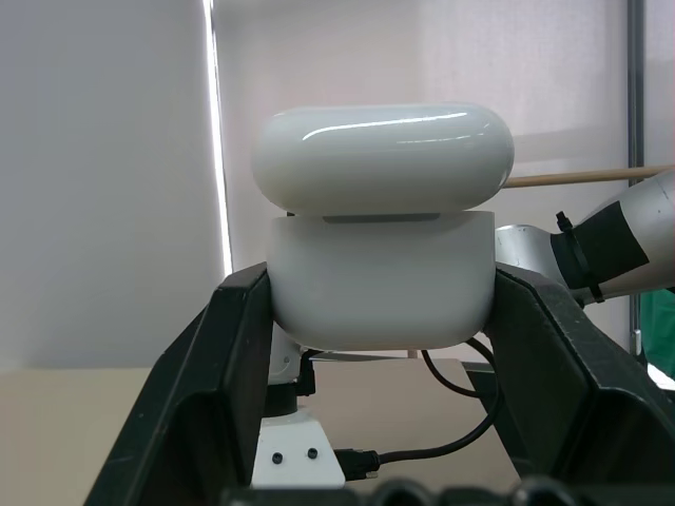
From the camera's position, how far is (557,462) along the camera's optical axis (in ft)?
0.221

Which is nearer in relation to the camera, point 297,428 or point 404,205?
point 404,205

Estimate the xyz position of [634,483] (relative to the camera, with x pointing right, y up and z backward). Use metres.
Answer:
(0.045, -0.035, -0.063)

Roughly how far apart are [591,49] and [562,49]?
60 millimetres

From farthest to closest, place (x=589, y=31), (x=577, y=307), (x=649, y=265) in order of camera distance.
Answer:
(x=589, y=31)
(x=649, y=265)
(x=577, y=307)

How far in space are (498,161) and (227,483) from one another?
7.3cm

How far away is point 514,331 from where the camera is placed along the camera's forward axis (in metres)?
0.081

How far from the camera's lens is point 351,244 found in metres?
0.087

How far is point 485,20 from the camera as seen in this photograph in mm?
976

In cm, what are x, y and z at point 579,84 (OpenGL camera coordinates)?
(55.7, 39.5, -94.9)

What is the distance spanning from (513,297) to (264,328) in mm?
52

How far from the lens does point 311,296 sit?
0.089 m

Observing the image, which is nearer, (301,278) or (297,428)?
(301,278)

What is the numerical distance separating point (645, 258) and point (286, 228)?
26.8cm

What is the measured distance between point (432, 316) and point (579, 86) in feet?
3.587

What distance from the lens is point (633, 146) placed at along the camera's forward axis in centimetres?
91.7

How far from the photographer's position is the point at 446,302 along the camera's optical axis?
87mm

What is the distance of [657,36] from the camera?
35.10 inches

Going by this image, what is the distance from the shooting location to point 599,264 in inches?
10.79

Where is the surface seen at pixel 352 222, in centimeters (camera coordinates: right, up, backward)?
(0.3, 0.7, -8.6)

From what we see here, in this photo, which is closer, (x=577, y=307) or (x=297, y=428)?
(x=577, y=307)

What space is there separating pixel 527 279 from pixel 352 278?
3.5cm

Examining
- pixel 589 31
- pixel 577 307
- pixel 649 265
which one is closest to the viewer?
pixel 577 307
